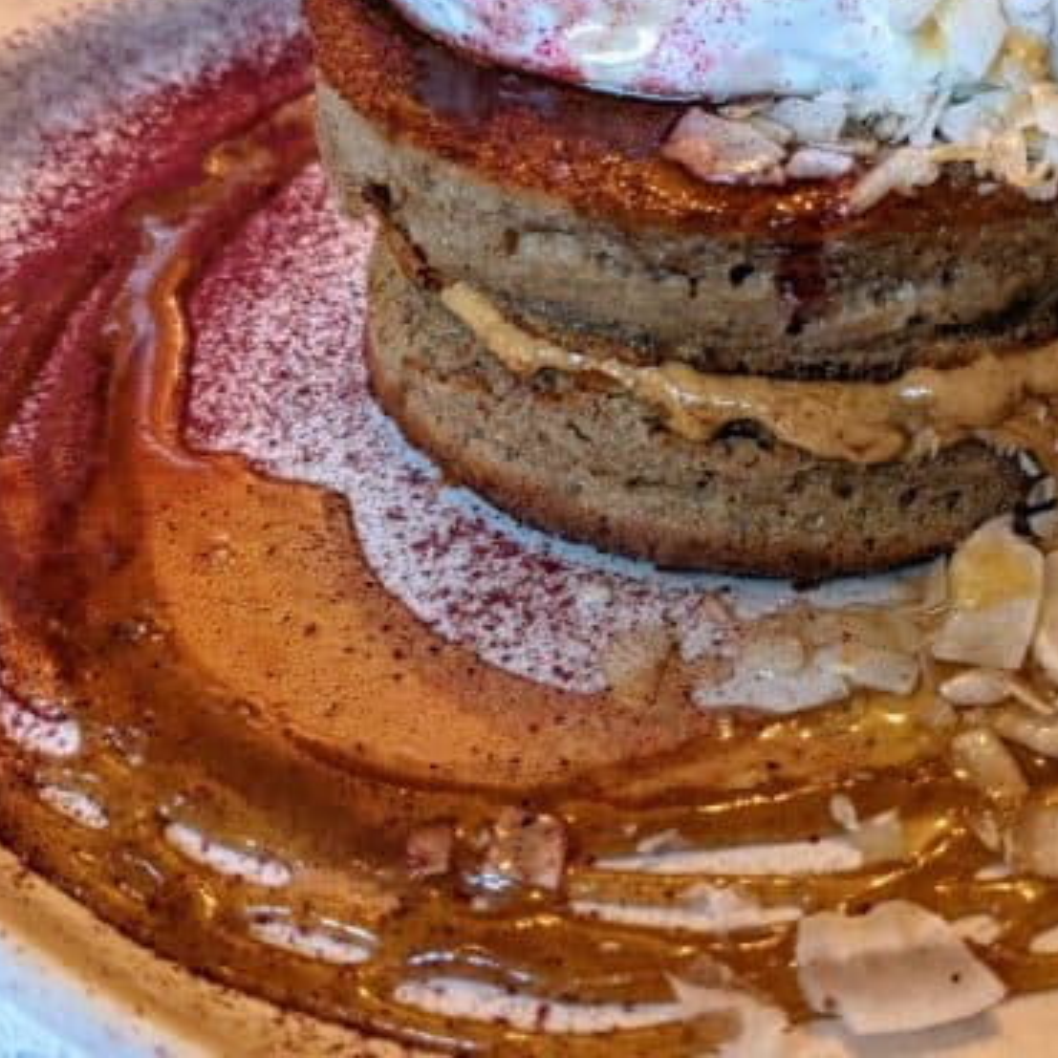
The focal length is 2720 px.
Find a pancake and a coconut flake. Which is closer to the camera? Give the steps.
Pancake: pixel (735, 302), depth ≈ 30.8 cm
Coconut flake: pixel (890, 964), depth ≈ 27.3 cm
Compare the depths: 27.3 < 30.8
Answer: coconut flake
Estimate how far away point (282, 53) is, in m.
0.422
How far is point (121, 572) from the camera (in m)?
0.322
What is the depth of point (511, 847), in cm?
28.8
